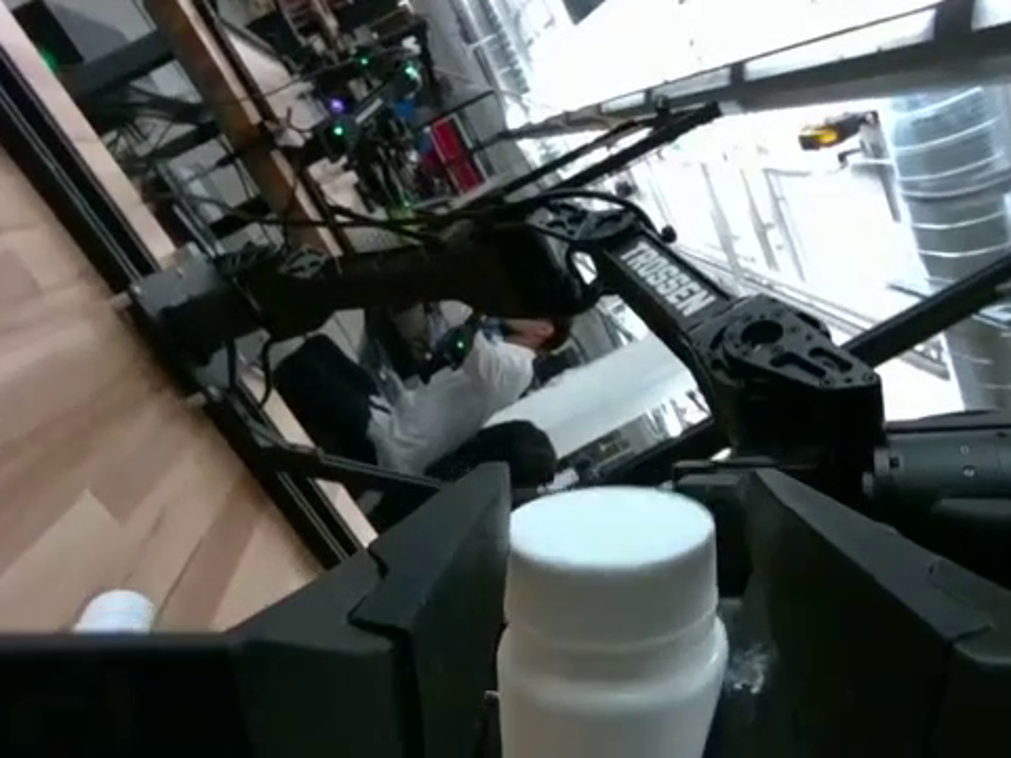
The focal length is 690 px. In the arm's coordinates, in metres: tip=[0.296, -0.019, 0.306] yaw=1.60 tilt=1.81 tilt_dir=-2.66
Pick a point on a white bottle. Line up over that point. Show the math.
White bottle: pixel (603, 611)
Where the gripper would land: (624, 511)
Gap right in the picture ≈ 0.011 m (measured parallel to the ground, though from here the point appears left of the landing spot)
Gap up in the picture ≈ -0.006 m
Picture right, in the arm's axes = (cos(yaw), sin(yaw)) = (cos(1.60), sin(1.60)) = (-0.029, 1.000)
Picture up, in the arm's axes = (-sin(yaw), cos(yaw)) = (-1.000, -0.029)
Move = gap right × picture right + gap up × picture up = 0.011 × (-0.029, 1.000) + (-0.006) × (-1.000, -0.029) = (0.006, 0.011) m
New position = tip + move = (0.296, -0.019) + (0.006, 0.011) = (0.302, -0.008) m
Distance to move = √(0.006² + 0.011²) = 0.013 m
Lined up to begin with (within 0.02 m)? 0.013 < 0.02, so yes
